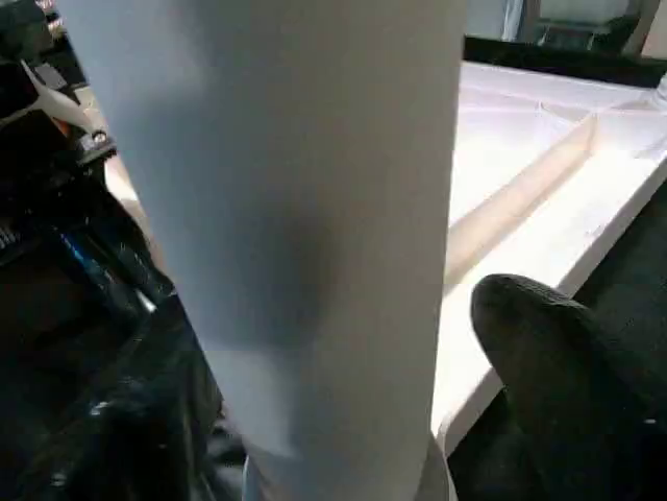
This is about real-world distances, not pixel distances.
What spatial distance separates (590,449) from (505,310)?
28 mm

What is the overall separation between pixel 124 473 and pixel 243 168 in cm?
4.5

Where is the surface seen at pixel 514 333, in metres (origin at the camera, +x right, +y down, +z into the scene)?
(0.036, 0.016, 0.083)

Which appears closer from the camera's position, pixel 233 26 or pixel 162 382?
pixel 233 26

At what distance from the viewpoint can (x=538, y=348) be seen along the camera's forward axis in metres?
0.077

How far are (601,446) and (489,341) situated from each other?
0.032m

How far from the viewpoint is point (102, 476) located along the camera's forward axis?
0.052m

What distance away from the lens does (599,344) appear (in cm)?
6.6

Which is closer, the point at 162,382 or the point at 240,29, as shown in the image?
the point at 240,29

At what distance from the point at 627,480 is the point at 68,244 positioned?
0.219 m

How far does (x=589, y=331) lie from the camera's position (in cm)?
6.8

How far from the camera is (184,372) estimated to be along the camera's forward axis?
6.3cm

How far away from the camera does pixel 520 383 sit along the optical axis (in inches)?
3.21

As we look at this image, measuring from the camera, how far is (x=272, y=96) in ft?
0.130

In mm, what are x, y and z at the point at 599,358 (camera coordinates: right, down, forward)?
(42, 16, 65)

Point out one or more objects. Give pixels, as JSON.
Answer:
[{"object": "tube", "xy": [314, 231]}]

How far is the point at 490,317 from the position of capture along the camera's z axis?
9.1 centimetres
